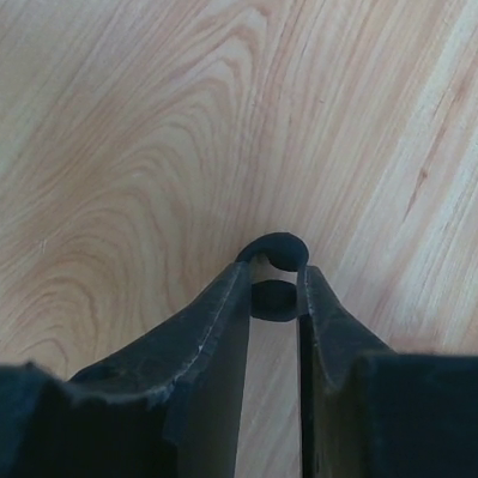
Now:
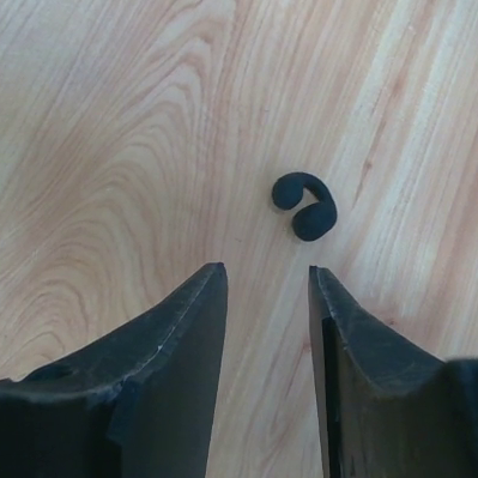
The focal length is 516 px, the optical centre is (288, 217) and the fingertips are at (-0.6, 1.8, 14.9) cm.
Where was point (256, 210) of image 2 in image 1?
[299, 214]
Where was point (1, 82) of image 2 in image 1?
[22, 33]
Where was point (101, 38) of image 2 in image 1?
out of view
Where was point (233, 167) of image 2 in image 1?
[279, 162]
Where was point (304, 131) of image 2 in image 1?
[360, 129]
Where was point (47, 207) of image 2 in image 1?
[62, 190]
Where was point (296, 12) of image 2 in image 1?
out of view
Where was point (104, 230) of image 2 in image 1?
[127, 223]
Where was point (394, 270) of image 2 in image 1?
[440, 293]
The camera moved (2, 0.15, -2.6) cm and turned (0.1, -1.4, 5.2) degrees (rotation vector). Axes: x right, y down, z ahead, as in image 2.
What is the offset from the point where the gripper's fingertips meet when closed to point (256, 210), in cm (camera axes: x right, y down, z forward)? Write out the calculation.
Same point in image 1: (299, 214)
Lens distortion: small
Corrected for the turn = (299, 214) rotated by (-0.1, 1.4, -5.2) degrees = (311, 213)
Shift in x = 311 - 256 = 55 px
Pixels from centre = 311 - 288 = 23 px
Depth = (focal length * move right - pixels from centre * move ahead) / shift = (516 * 2 - 23 * (-2.6)) / 55 = (1032 - (-59.8)) / 55 = 1091.8 / 55 = 19.9 cm
Right of the camera = (x - centre x) * depth / focal length = (256 - 288) * 19.9 / 516 = -1.2 cm
Down from the camera = (y - centre y) * depth / focal length = (210 - 217) * 19.9 / 516 = -0.3 cm
From the fingertips = (right, down, depth) - fingertips = (-1.2, -0.3, 19.9) - (-0.6, 1.8, 14.9) = (-0.6, -2.1, 5.0) cm
Between the fingers? no
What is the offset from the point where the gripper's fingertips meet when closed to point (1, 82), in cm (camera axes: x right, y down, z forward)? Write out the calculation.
Same point in image 1: (22, 33)
Lens distortion: small
Corrected for the turn = (22, 33) rotated by (-0.1, 1.4, -5.2) degrees = (23, 60)
Shift in x = 23 - 1 = 22 px
Pixels from centre = 23 - 288 = -265 px
Depth = (focal length * move right - pixels from centre * move ahead) / shift = (516 * 2 - (-265) * (-2.6)) / 22 = (1032 - 689) / 22 = 343 / 22 = 15.6 cm
Right of the camera = (x - centre x) * depth / focal length = (1 - 288) * 15.6 / 516 = -8.7 cm
Down from the camera = (y - centre y) * depth / focal length = (82 - 217) * 15.6 / 516 = -4.1 cm
From the fingertips = (right, down, depth) - fingertips = (-8.7, -4.1, 15.6) - (-0.6, 1.8, 14.9) = (-8.1, -5.9, 0.7) cm
Between the fingers? no
